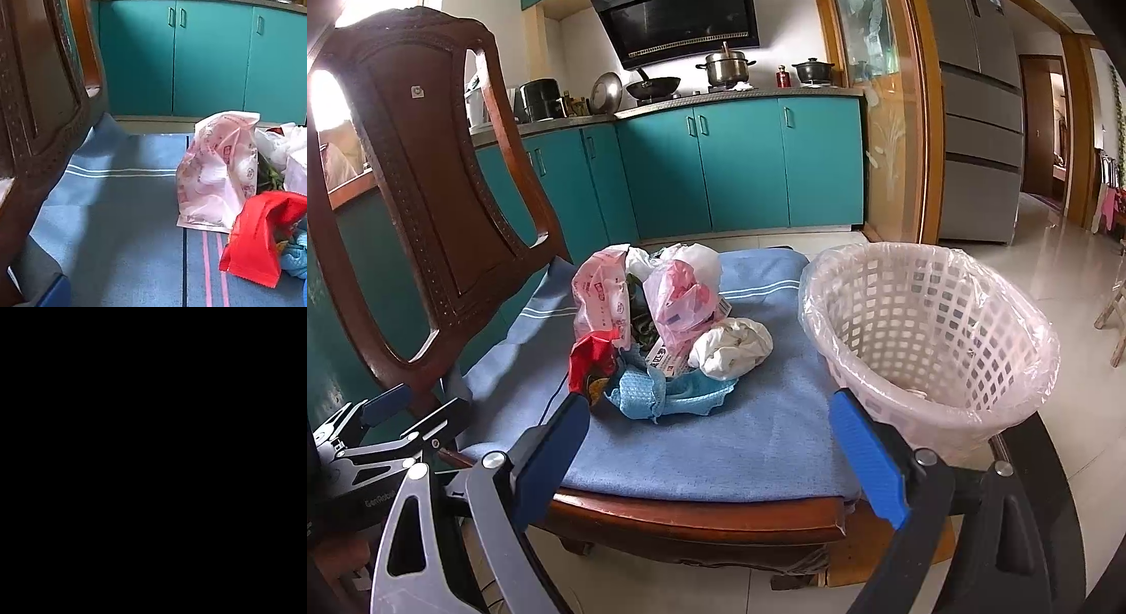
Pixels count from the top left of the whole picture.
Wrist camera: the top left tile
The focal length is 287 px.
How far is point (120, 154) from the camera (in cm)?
43.2
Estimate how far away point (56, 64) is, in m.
0.275
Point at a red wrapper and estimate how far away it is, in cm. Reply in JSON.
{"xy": [256, 240], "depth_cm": 21.6}
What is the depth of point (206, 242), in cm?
28.2
